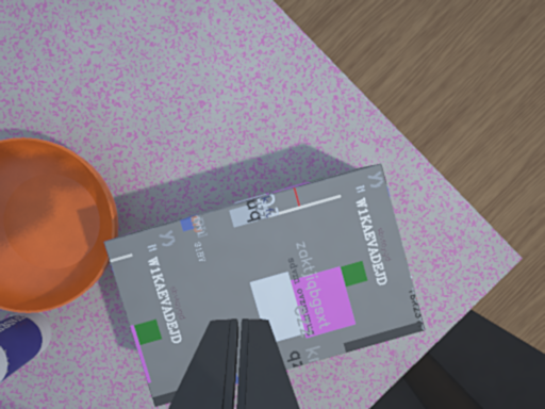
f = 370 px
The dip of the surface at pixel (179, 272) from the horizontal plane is 0 degrees.
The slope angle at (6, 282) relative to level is 49 degrees.
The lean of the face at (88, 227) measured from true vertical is 90 degrees.
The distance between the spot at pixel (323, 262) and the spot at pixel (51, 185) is 10.4 inches.
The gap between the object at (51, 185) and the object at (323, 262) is 0.2 inches.
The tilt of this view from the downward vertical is 3 degrees.
